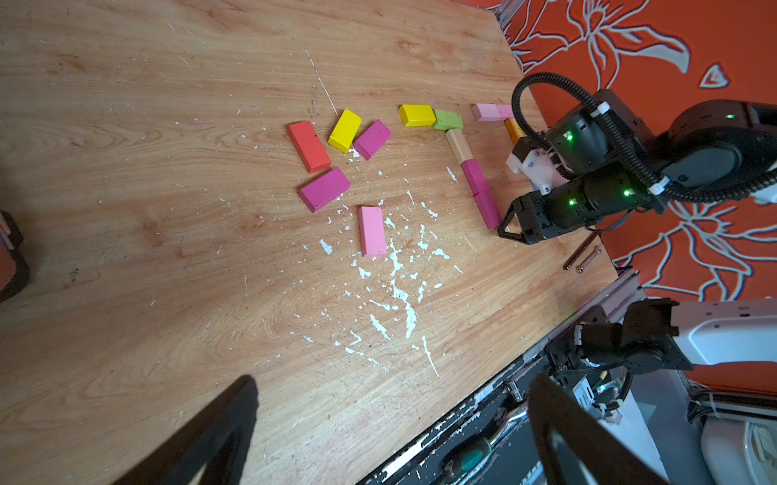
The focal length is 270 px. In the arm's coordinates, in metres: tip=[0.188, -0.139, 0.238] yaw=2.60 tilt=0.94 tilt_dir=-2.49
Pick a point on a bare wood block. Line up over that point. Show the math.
Bare wood block: pixel (458, 144)
Going straight down, the gripper lands at: (294, 364)
Offset right in the picture ≈ 0.231 m
Offset up in the picture ≈ 0.327 m
Picture right, in the arm's axes = (cos(yaw), sin(yaw)) = (cos(2.60), sin(2.60)) = (-0.857, 0.516)
Picture up, in the arm's axes = (-sin(yaw), cos(yaw)) = (-0.516, -0.857)
Move = offset right * picture right + offset up * picture up = 0.231 * (-0.857, 0.516) + 0.327 * (-0.516, -0.857) = (-0.367, -0.161) m
Target = tip + move = (0.188, -0.139) + (-0.367, -0.161) = (-0.179, -0.300) m
Length of the move = sqrt((-0.367)^2 + (-0.161)^2) = 0.401 m
Already lined up (within 0.02 m)? 0.401 >= 0.02, so no
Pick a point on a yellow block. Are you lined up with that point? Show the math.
Yellow block: pixel (416, 114)
Going straight down, the gripper lands at: (294, 364)
Offset right in the picture ≈ 0.143 m
Offset up in the picture ≈ 0.350 m
Picture right, in the arm's axes = (cos(yaw), sin(yaw)) = (cos(2.60), sin(2.60)) = (-0.857, 0.516)
Picture up, in the arm's axes = (-sin(yaw), cos(yaw)) = (-0.516, -0.857)
Move = offset right * picture right + offset up * picture up = 0.143 * (-0.857, 0.516) + 0.350 * (-0.516, -0.857) = (-0.303, -0.226) m
Target = tip + move = (0.188, -0.139) + (-0.303, -0.226) = (-0.115, -0.365) m
Length of the move = sqrt((-0.303)^2 + (-0.226)^2) = 0.378 m
Lined up (within 0.02 m)? 0.378 >= 0.02, so no
